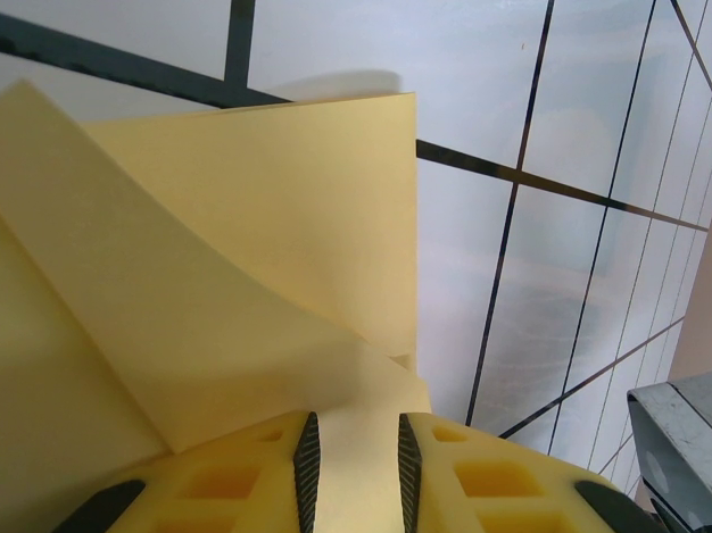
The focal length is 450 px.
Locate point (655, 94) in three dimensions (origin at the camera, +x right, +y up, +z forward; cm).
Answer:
(15.4, 8.8, 23.0)

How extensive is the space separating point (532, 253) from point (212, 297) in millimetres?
125

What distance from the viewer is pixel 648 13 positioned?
0.642 ft

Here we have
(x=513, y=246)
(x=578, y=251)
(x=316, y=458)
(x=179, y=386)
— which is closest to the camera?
(x=179, y=386)

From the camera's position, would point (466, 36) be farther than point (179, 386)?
Yes

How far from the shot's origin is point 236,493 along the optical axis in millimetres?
68

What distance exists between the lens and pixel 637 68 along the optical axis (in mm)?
202

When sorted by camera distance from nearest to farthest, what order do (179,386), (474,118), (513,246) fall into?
(179,386)
(474,118)
(513,246)

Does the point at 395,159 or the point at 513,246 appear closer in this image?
the point at 395,159

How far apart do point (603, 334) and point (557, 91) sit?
6.67 inches

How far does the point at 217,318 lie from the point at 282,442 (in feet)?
0.08

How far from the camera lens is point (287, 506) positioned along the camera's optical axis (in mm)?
66

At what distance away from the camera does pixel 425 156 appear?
0.10 m

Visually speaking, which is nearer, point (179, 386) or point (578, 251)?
point (179, 386)

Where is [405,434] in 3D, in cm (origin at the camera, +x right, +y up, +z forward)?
(1.0, -3.3, 8.7)

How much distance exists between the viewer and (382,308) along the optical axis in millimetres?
106

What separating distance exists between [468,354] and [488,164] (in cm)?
5.9

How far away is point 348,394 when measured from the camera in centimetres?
9.9

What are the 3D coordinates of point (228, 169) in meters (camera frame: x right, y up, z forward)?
(-0.020, 0.015, 0.070)

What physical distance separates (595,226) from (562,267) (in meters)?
0.04

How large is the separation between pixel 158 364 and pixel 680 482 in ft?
0.40

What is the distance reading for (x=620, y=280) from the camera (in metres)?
0.26

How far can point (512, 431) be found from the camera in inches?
7.39
